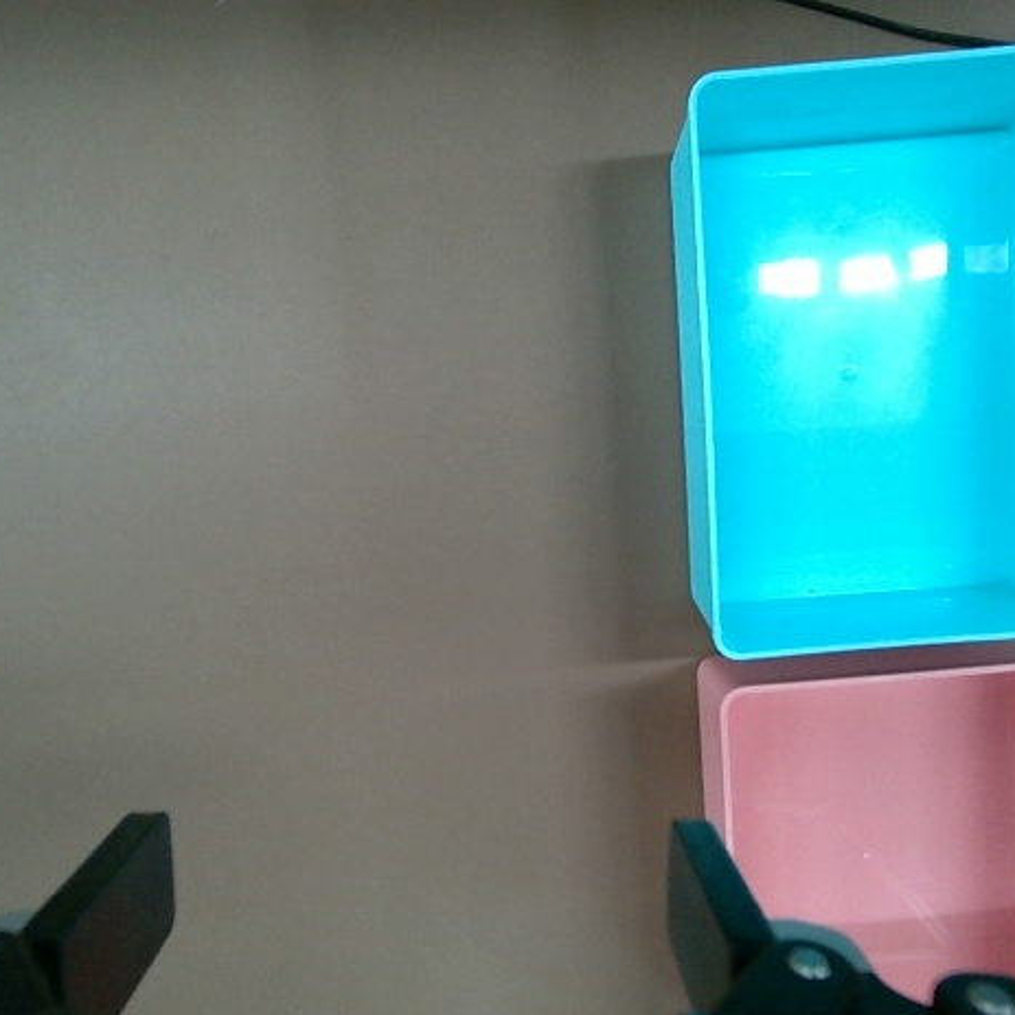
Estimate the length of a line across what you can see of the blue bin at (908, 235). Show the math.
True size ~ 32.2 cm
Edges: (906, 59), (935, 641)
Apparent size = sqrt((935 - 906)**2 + (641 - 59)**2) = 583 px
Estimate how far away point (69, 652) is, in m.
0.594
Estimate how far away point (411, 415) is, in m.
0.570
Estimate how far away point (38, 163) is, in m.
0.555
